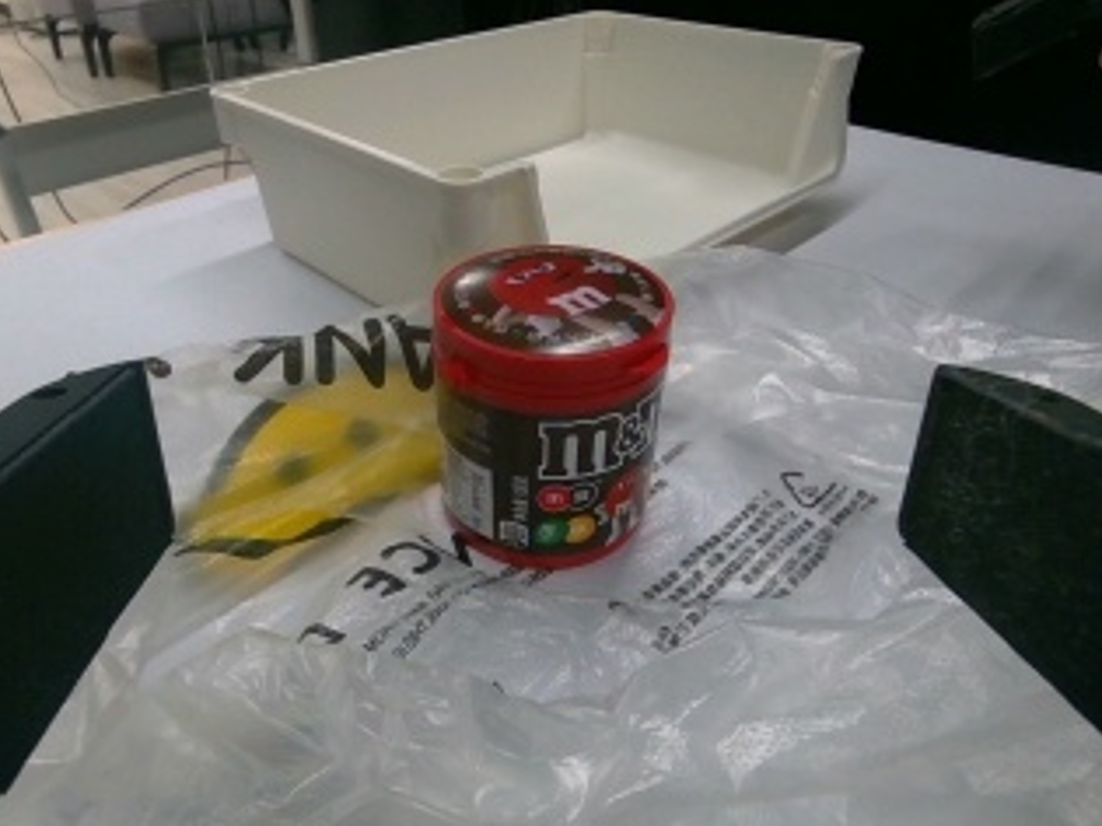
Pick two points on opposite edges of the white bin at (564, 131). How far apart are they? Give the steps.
True size ≈ 31.2 cm
Opposite edges: (263, 201), (848, 90)
Apparent size = √((848 - 263)² + (201 - 90)²) = 595 px
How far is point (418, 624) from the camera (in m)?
0.191
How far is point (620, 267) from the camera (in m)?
0.213
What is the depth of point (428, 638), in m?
0.190
